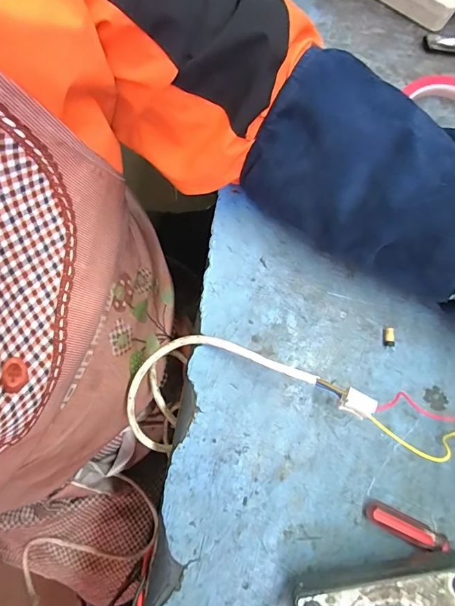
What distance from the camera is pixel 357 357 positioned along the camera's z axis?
31.8 cm

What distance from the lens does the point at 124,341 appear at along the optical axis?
1.104 feet

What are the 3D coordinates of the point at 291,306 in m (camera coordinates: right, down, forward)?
(0.051, 0.002, 0.323)

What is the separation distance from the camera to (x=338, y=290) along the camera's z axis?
1.074ft

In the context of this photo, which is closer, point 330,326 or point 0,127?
point 0,127

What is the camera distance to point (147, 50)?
21.7cm

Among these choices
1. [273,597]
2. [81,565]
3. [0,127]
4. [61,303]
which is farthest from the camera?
[81,565]

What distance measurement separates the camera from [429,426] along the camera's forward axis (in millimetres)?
312

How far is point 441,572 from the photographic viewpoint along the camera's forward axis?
9.68 inches

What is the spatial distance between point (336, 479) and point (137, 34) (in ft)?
1.022

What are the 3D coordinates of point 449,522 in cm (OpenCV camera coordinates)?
(15.8, 15.6, 30.0)

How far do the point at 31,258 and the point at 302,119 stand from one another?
0.184 meters

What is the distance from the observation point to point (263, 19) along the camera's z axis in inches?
9.24

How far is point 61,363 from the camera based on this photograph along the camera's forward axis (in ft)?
0.737

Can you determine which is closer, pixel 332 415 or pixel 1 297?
pixel 1 297

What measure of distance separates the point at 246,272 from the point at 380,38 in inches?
10.29

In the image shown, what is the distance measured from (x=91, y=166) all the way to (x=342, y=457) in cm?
26.3

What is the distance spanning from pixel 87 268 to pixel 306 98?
0.175m

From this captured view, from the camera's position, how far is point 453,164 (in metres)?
0.266

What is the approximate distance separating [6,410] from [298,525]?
0.703ft

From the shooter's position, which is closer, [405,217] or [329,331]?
[405,217]

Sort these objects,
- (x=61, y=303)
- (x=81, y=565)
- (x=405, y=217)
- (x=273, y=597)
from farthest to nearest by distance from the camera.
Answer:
(x=81, y=565), (x=273, y=597), (x=405, y=217), (x=61, y=303)

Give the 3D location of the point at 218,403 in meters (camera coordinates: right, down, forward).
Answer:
(-0.007, 0.074, 0.305)
